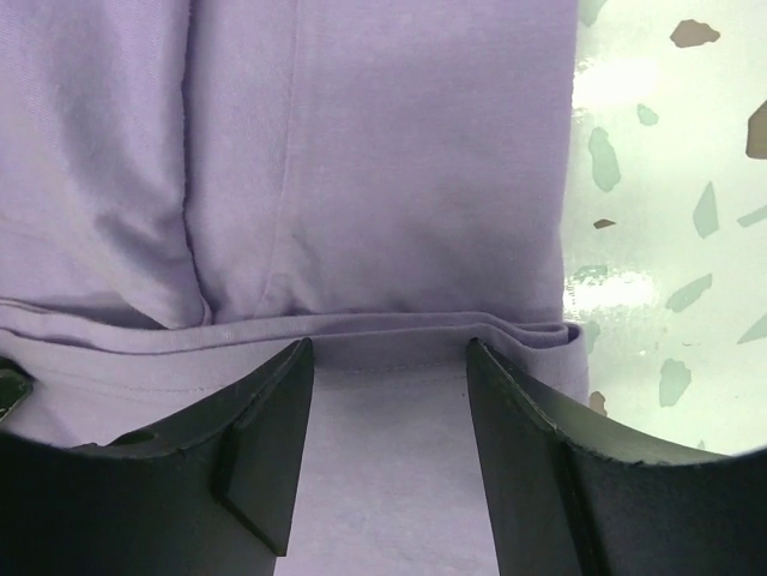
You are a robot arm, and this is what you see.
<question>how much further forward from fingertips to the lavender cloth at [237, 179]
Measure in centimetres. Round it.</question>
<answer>~4 centimetres</answer>
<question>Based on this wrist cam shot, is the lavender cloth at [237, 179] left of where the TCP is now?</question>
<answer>yes</answer>
